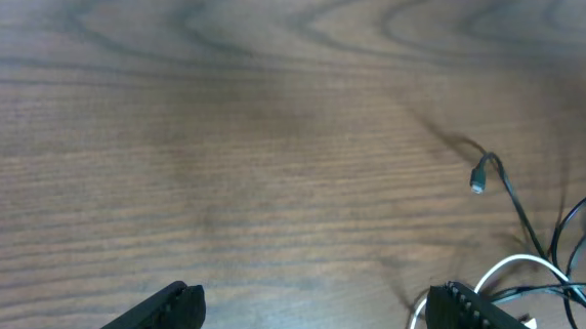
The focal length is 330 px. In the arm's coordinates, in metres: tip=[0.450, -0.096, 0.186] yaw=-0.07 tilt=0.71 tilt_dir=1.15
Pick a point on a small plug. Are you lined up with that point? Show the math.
Small plug: at (477, 174)
Going straight down, the gripper lands at: (251, 269)
Gap right in the picture: about 0.230 m
Gap up in the picture: about 0.095 m
Picture right, in the arm's axes = (cos(yaw), sin(yaw)) = (cos(-0.07), sin(-0.07)) = (0.998, -0.070)
Picture up, in the arm's axes = (-sin(yaw), cos(yaw)) = (0.070, 0.998)
Move = gap right * picture right + gap up * picture up = 0.230 * (0.998, -0.070) + 0.095 * (0.070, 0.998) = (0.236, 0.079) m
Target = tip + move = (0.450, -0.096) + (0.236, 0.079) = (0.686, -0.017) m
Distance to move = sqrt(0.236^2 + 0.079^2) = 0.249 m
Lined up (within 0.02 m)? 0.249 >= 0.02, so no
